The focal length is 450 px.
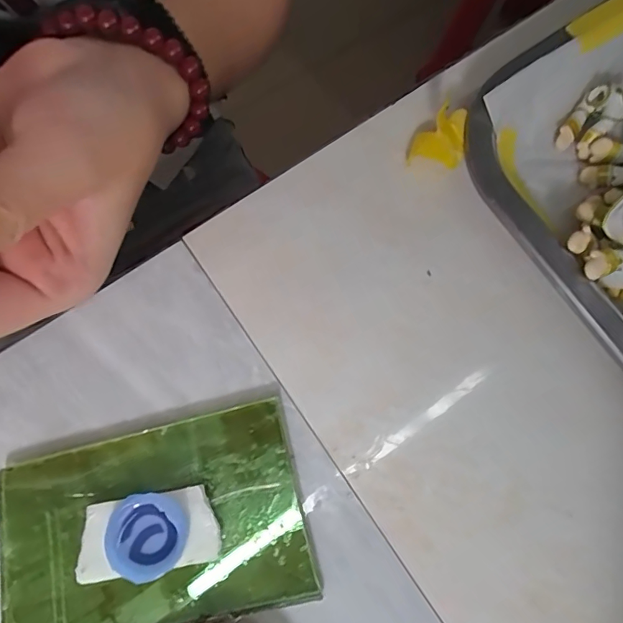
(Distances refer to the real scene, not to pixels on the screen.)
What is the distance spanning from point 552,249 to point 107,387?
0.172m

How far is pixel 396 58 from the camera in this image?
1.026 meters

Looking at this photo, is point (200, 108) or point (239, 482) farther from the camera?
point (200, 108)

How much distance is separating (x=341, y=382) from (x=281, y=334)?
30mm

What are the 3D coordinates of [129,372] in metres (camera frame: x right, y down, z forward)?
(-0.070, 0.023, 0.173)

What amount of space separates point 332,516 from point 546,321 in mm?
106

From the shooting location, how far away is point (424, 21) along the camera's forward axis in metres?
0.961

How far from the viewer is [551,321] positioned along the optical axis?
0.166m

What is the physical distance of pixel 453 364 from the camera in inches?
6.84

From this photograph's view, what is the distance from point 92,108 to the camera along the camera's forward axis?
13.5 cm

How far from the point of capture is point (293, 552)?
6.24 inches

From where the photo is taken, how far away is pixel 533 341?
0.553 feet

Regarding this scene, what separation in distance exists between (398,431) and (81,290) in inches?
4.89

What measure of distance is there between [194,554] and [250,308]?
89 millimetres

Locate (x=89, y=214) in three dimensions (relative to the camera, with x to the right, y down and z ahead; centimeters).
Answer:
(-7.4, -3.2, 15.1)

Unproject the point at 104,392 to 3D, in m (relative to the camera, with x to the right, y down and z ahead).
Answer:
(-0.078, 0.031, 0.171)

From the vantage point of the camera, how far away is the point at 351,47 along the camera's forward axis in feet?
3.632

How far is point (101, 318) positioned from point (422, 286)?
0.418 feet

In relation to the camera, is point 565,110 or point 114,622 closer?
point 114,622

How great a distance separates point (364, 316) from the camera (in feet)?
0.599

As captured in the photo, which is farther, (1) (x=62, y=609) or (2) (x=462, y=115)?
(2) (x=462, y=115)
